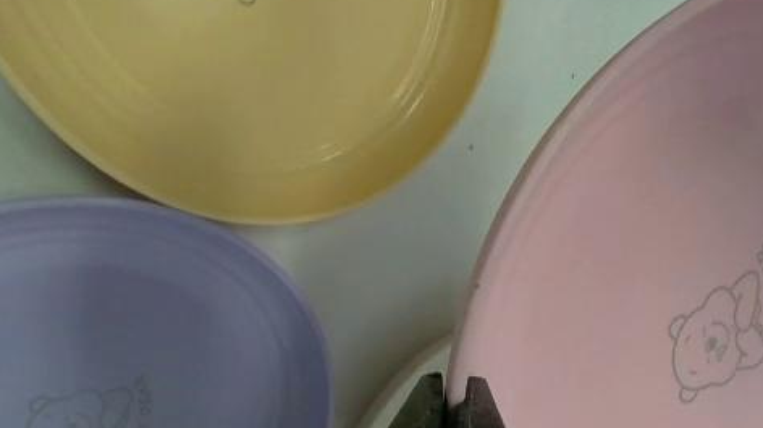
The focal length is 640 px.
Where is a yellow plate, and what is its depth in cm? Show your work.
Location: (257, 73)
Endpoints: (4, 73), (480, 73)
Span in pixels = 480 - 4 = 476 px
Actual span ≈ 17.6 cm
Distance = focal length · actual span / span in pixels = 640 · 17.6 / 476 = 23.7 cm
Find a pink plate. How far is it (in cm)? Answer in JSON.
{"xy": [725, 315], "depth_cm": 18.4}
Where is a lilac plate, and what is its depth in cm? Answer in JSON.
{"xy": [138, 359], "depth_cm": 25.4}
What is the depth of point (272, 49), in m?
0.244
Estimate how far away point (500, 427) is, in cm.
10.7
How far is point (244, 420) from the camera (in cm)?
29.4
